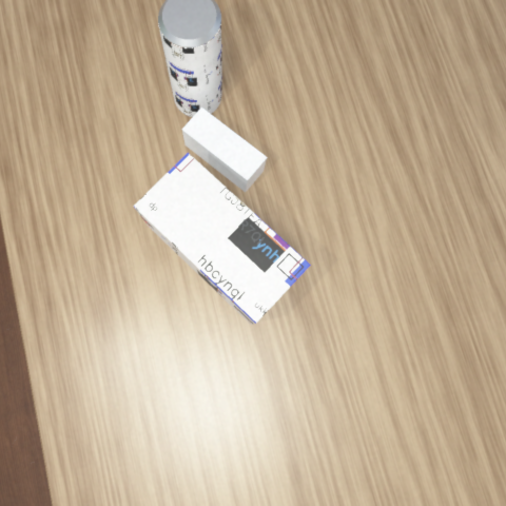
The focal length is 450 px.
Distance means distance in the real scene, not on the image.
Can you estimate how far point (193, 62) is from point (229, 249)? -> 7 inches
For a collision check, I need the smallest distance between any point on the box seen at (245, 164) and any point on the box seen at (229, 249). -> 1 inch
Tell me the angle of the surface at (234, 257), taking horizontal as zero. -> 0 deg
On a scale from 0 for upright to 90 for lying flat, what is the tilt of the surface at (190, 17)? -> 90 deg
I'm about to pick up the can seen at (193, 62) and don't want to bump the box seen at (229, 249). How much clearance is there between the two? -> 3 inches
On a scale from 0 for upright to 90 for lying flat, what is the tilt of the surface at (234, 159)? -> 89 deg
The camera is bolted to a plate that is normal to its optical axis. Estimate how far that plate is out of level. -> 10 deg
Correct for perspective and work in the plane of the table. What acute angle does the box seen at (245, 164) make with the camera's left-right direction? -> 39 deg
